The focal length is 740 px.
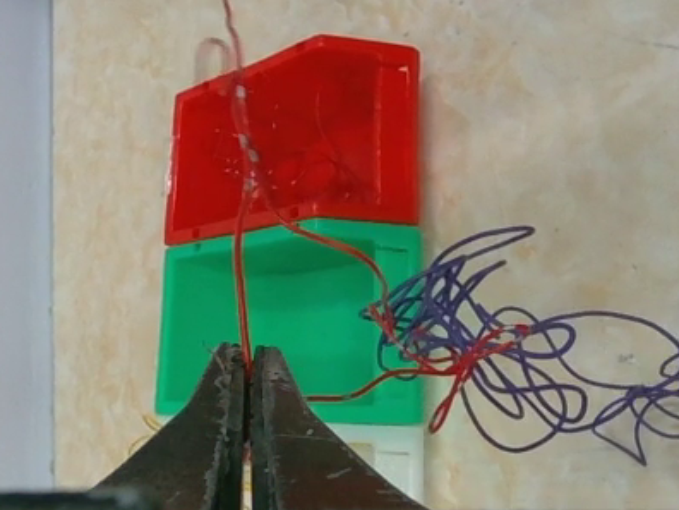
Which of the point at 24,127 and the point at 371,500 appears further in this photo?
the point at 24,127

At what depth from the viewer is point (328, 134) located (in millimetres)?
559

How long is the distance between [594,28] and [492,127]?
79 mm

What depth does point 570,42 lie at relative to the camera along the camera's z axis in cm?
46.4

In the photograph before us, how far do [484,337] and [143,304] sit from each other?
331 millimetres

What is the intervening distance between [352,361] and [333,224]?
0.353ft

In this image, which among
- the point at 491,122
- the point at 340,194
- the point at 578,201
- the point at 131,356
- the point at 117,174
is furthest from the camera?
the point at 117,174

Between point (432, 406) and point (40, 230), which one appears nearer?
point (432, 406)

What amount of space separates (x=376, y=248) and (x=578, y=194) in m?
0.119

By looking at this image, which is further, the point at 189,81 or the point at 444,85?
the point at 189,81

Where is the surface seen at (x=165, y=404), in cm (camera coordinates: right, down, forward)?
(-12.1, 10.3, 50.0)

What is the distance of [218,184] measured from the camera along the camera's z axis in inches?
22.33

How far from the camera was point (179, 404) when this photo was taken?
0.505 meters

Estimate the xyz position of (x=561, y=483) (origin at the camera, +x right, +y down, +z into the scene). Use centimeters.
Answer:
(12.0, 12.5, 41.8)

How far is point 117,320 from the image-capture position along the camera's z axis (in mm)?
674

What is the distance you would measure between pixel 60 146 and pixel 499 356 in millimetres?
557

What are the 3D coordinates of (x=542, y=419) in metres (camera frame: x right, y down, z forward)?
(0.113, 0.093, 0.431)

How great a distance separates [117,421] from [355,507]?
620 mm

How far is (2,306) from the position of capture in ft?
2.411

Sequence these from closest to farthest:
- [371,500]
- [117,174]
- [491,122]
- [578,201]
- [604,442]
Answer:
[371,500]
[604,442]
[578,201]
[491,122]
[117,174]

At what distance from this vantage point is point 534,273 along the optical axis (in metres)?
0.450

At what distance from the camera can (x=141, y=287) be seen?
26.04 inches

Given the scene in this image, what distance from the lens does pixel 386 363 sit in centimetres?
45.9
